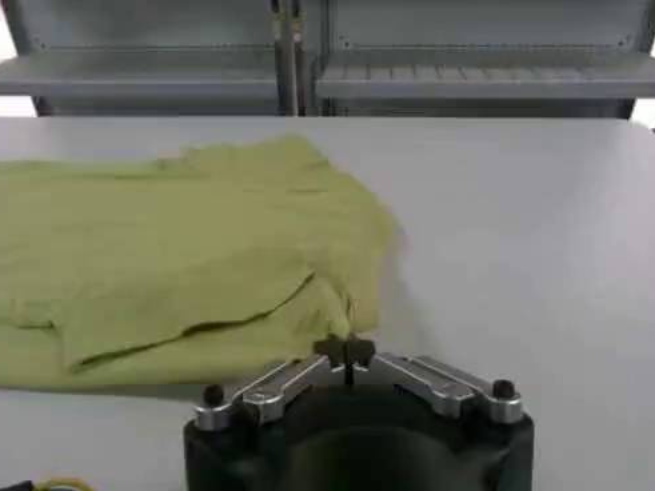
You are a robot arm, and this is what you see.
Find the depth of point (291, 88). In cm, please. Approximately 85.3 cm
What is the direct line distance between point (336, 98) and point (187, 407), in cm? Approximately 72.4 cm
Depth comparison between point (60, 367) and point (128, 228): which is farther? Point (128, 228)
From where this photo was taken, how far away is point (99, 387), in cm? Approximately 30.3 cm
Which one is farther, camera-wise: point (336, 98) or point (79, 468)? Point (336, 98)
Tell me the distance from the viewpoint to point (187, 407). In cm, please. Approximately 29.1 cm
